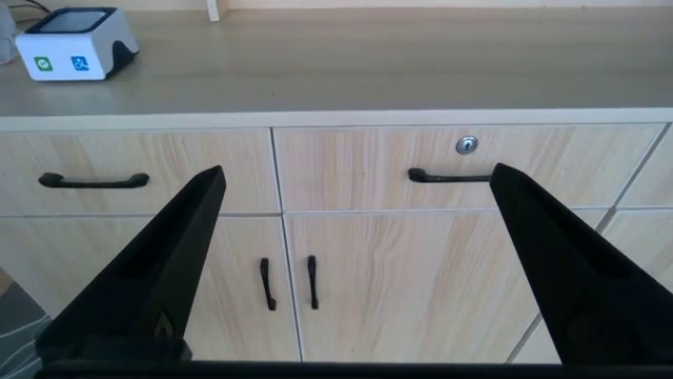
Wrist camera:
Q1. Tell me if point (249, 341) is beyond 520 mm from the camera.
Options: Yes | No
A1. Yes

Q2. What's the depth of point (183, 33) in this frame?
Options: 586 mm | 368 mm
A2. 586 mm

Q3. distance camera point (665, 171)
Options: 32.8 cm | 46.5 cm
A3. 46.5 cm

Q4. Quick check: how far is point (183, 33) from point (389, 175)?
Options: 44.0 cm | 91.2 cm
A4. 44.0 cm

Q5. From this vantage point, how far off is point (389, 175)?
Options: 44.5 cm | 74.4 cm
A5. 44.5 cm

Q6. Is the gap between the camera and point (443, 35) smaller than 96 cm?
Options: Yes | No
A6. Yes

